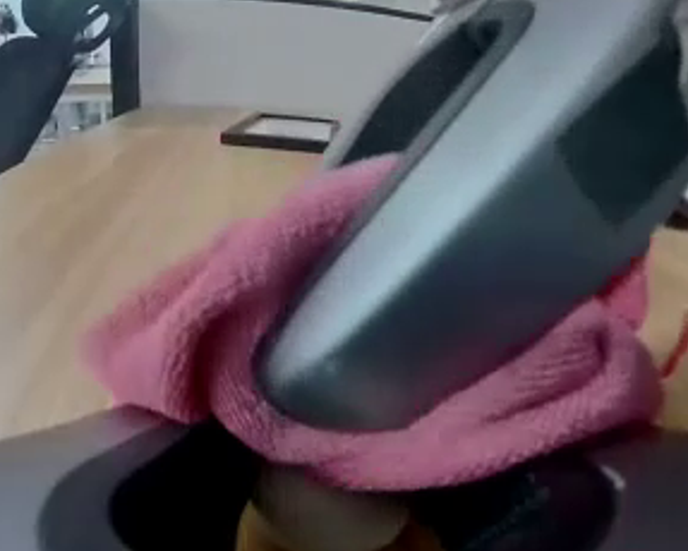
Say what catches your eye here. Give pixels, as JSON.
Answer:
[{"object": "cloth", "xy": [514, 384]}]

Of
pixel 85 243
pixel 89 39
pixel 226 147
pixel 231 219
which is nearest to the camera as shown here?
pixel 85 243

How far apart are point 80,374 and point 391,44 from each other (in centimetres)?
83.6

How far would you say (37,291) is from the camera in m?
0.155

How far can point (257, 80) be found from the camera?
70.2cm

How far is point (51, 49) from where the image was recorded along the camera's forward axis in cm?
47.8

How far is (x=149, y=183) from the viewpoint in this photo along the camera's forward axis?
29.2 centimetres

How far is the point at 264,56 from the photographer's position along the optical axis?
0.676m

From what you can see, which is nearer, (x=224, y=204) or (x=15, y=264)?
(x=15, y=264)

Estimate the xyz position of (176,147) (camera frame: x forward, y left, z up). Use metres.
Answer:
(0.397, 0.206, 0.152)

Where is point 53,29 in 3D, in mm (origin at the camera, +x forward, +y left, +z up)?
(452, 535, 427)

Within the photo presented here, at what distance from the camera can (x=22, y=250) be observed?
17.9 cm

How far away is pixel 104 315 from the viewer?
6.02 inches

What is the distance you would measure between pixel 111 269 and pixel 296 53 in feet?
2.276

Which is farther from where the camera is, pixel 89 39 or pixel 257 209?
pixel 89 39

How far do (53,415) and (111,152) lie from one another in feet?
1.170

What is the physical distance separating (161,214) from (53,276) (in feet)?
0.310

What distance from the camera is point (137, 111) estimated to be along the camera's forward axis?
0.595 meters
